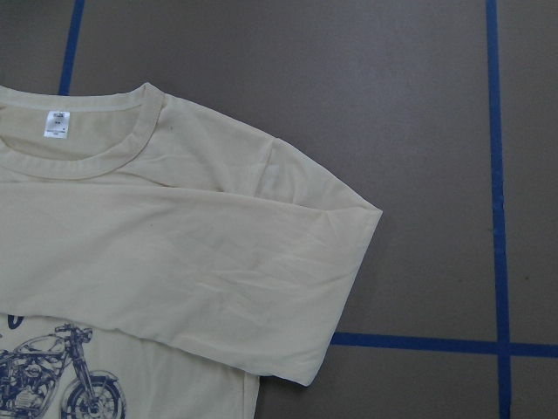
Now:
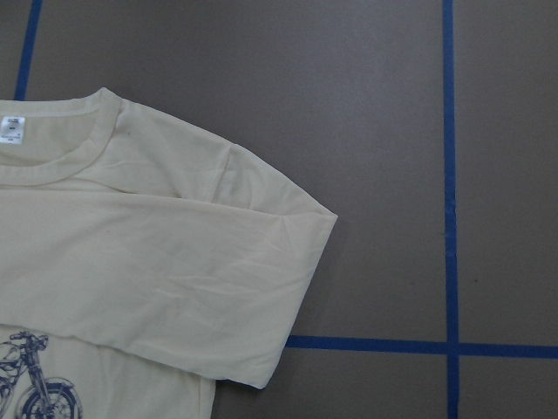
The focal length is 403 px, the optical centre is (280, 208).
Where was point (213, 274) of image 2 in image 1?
[256, 269]
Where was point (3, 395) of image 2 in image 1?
[49, 387]
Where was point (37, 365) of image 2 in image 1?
[81, 357]
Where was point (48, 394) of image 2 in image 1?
[92, 387]
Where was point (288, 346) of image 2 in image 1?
[333, 342]
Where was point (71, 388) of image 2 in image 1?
[114, 381]
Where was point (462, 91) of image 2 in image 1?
[509, 84]
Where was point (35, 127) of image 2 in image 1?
[79, 122]
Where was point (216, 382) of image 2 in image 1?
[260, 379]
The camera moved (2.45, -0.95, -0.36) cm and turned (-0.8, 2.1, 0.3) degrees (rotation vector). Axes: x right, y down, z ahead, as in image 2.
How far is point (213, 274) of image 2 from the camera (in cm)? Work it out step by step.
Same point in image 1: (256, 269)
Lens distortion: small
Without the rotation = (256, 269) rotated by (0.8, -2.1, -0.3) degrees = (242, 264)
Shift in x = 242 − 213 = 29 px
Pixels from centre = 242 − 280 = -38 px
Depth = (focal length × move right − pixels from centre × move ahead) / shift = (403 × 2.45 − (-38) × (-0.36)) / 29 = (987.35 − 13.68) / 29 = 973.67 / 29 = 33.6 cm
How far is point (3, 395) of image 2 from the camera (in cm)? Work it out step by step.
Same point in image 1: (49, 387)
Lens distortion: small
Without the rotation = (49, 387) rotated by (0.8, -2.1, -0.3) degrees = (31, 385)
Shift in x = 31 − 3 = 28 px
Pixels from centre = 31 − 280 = -249 px
Depth = (focal length × move right − pixels from centre × move ahead) / shift = (403 × 2.45 − (-249) × (-0.36)) / 28 = (987.35 − 89.64) / 28 = 897.71 / 28 = 32.1 cm
